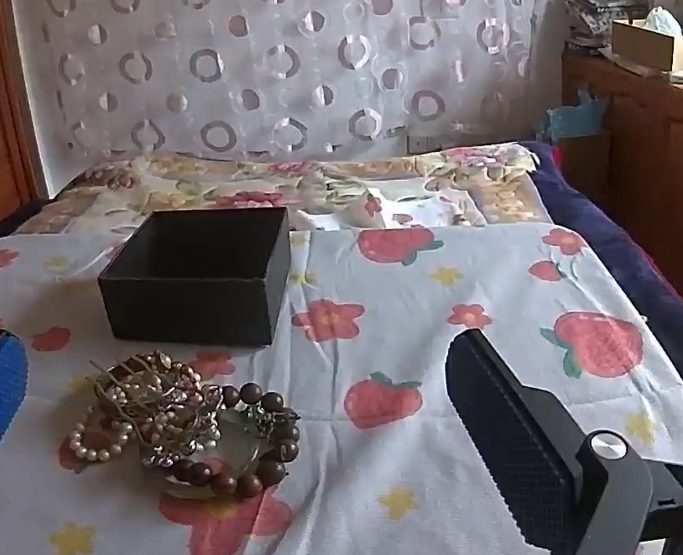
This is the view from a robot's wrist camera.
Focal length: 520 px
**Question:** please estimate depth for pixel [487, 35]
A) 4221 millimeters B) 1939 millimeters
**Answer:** B) 1939 millimeters

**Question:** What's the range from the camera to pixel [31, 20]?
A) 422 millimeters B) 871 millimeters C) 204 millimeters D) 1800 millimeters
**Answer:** D) 1800 millimeters

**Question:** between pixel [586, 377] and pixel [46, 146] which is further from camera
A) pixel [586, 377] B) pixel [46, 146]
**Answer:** B) pixel [46, 146]

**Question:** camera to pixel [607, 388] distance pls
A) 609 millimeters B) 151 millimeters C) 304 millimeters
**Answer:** C) 304 millimeters

